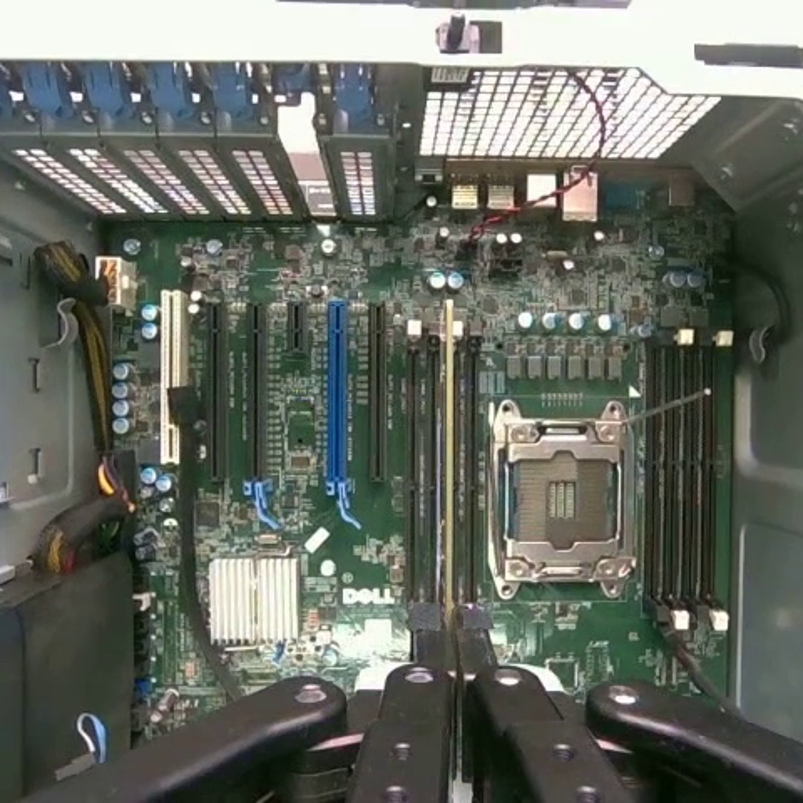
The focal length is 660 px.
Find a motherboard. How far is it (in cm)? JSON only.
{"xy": [526, 480], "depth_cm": 34.0}
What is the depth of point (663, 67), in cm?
20.4
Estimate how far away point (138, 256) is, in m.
0.34
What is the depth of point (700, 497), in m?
0.34
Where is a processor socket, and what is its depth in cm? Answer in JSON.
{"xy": [559, 477], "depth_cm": 34.0}
